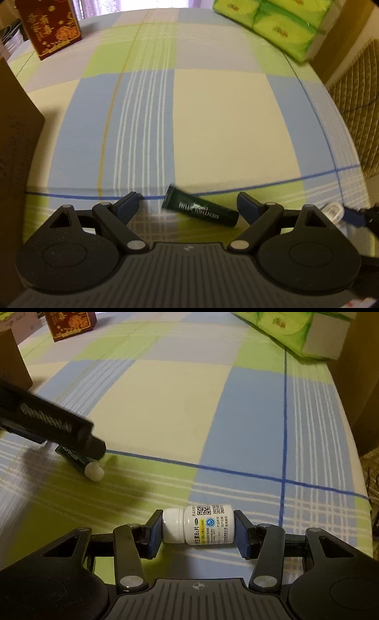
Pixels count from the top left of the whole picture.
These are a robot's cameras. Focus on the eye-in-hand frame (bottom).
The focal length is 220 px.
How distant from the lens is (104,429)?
0.723 ft

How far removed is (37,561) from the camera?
58 millimetres

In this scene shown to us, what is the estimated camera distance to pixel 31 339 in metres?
0.455

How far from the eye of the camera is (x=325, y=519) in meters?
0.152

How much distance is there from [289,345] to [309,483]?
227 mm

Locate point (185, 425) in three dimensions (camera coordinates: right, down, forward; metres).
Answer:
(-0.004, -0.039, 0.217)

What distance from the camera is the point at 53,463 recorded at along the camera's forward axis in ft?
0.655

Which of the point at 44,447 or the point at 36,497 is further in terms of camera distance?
the point at 44,447

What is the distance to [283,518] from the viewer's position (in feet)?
0.513

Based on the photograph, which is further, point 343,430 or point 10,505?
point 343,430

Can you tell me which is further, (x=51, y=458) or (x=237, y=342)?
(x=237, y=342)

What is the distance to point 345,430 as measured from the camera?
202mm

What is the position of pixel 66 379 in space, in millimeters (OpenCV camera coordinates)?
(-188, -129, 290)

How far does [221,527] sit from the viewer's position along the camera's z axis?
0.390ft

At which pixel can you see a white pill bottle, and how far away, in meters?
(199, 526), 0.120 meters

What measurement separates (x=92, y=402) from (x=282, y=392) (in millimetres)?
226

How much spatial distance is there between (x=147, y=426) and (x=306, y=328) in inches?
9.70

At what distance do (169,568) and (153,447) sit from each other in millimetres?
107
